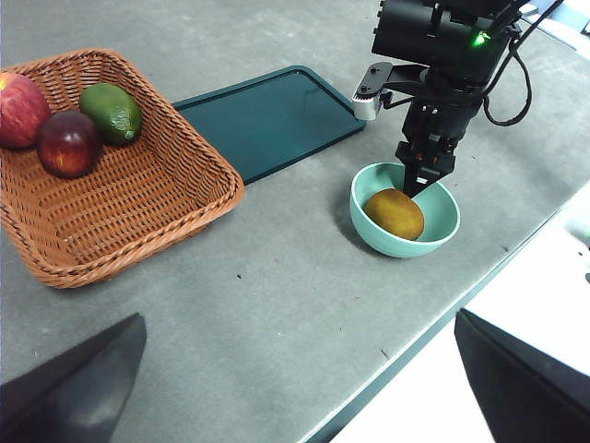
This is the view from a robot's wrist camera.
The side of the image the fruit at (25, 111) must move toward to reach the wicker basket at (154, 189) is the right.
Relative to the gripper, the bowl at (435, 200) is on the right.
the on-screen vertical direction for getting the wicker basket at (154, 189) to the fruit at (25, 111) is up
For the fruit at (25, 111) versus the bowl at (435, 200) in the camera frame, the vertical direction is up.
